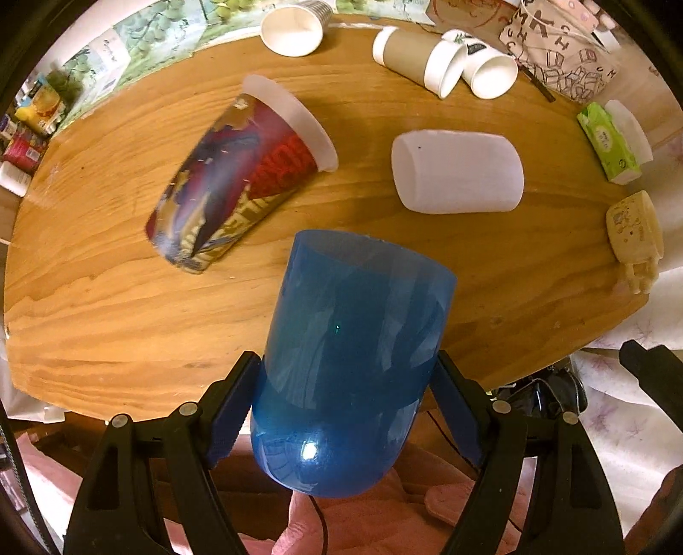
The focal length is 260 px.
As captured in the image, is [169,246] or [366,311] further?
[169,246]

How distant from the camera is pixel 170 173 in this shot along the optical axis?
18.3 centimetres

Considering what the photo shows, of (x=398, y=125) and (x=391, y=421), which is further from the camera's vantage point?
(x=398, y=125)

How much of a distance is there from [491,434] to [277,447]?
2.84 inches

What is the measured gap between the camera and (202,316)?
0.172 meters

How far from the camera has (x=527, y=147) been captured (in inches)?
8.47

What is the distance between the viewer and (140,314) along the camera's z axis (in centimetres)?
16.7

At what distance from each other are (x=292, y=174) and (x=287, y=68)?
0.187 m

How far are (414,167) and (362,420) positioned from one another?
140 mm

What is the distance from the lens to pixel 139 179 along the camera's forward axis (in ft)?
0.593

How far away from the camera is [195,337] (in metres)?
0.169

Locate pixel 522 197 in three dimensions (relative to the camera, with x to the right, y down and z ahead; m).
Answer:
(0.178, -0.086, 0.204)

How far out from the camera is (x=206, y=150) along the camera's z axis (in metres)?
0.115

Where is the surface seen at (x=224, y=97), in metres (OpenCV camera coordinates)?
(-0.120, -0.191, 0.197)

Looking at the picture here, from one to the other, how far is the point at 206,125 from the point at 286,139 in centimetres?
14.5

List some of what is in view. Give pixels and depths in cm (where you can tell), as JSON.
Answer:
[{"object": "translucent blue plastic cup", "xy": [350, 363], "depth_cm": 7.8}, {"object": "wooden counter", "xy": [106, 299]}, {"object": "printed red-and-blue plastic cup", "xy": [239, 183], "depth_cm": 12.4}, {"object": "white plastic cup", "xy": [459, 170], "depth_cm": 14.6}]

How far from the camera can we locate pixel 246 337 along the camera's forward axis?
17.3cm

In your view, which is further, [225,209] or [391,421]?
[225,209]
